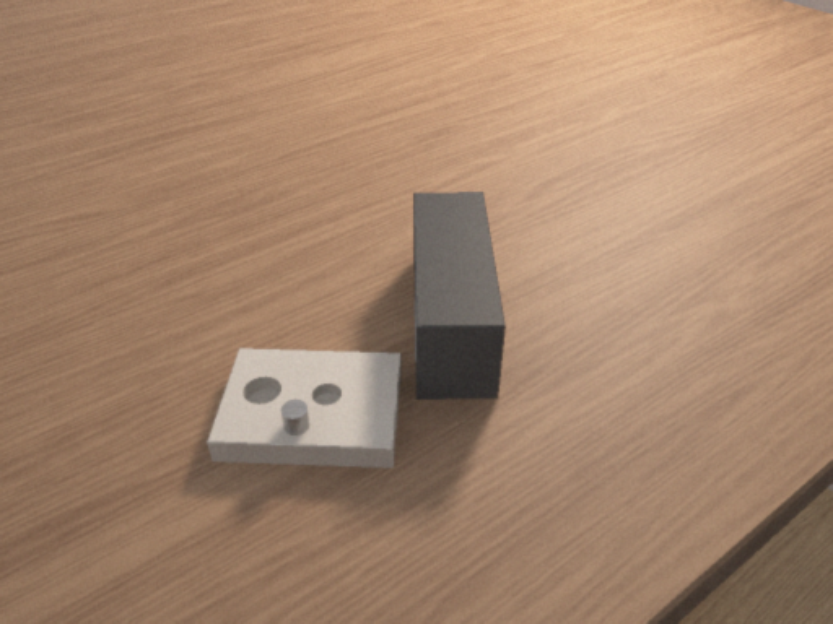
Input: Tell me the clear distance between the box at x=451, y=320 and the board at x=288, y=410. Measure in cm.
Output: 0.7
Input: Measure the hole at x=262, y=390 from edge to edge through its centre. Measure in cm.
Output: 1.8
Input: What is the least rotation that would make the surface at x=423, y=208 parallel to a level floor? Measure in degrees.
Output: 1
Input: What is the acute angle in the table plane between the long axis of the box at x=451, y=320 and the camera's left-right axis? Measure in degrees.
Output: 89
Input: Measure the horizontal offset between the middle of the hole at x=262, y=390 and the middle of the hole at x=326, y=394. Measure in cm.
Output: 3.1
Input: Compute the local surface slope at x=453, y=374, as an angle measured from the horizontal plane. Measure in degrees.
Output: 90
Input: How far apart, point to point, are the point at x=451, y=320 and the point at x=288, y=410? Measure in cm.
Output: 8.3
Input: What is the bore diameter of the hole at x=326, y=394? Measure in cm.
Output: 1.4
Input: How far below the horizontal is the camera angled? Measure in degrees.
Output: 40
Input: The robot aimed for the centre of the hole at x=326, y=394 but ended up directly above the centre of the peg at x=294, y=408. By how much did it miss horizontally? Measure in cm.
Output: 2.3
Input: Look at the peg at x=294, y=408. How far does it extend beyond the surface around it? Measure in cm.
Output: 1.1
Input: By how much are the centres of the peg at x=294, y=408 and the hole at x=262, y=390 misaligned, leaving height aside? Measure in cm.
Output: 2.9
